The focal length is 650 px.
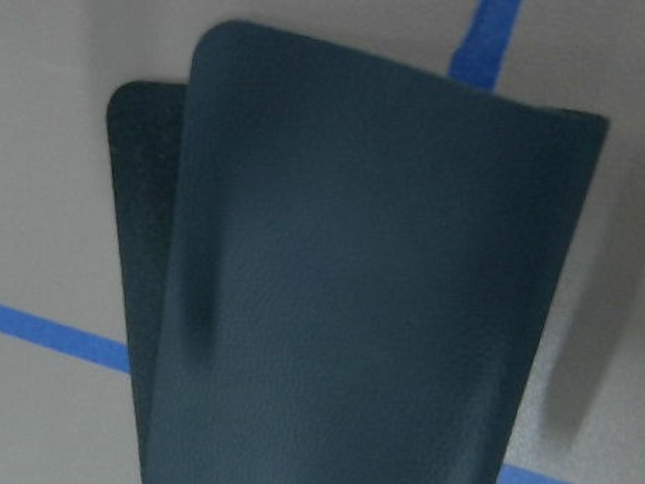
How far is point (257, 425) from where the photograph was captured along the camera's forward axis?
17.4 centimetres

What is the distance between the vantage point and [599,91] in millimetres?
132

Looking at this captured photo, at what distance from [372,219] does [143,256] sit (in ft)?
0.214

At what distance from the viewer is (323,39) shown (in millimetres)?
140

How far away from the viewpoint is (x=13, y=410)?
20.8cm

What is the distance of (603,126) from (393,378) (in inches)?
2.85

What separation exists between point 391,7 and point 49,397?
0.156m

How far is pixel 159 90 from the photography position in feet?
0.495

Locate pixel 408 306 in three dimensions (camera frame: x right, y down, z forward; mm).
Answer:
(19, 15, 148)

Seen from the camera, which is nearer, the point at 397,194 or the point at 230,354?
the point at 397,194

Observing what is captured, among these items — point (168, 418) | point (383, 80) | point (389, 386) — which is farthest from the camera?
point (168, 418)

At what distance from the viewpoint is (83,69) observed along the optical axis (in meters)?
0.155

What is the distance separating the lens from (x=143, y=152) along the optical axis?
158 millimetres

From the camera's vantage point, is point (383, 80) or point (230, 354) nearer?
point (383, 80)

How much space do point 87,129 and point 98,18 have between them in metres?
0.028

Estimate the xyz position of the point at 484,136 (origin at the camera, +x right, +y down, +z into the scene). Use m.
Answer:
(0.032, -0.021, 0.131)

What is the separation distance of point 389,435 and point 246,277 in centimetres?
5.3

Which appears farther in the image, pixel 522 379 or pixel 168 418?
pixel 168 418

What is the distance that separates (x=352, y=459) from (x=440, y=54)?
0.103m

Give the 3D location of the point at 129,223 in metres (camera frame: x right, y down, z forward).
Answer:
(-0.051, -0.005, 0.168)

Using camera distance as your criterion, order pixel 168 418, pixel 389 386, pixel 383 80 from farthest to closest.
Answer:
pixel 168 418
pixel 389 386
pixel 383 80

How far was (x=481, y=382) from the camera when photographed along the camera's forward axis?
0.151 m

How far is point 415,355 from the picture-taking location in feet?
0.500
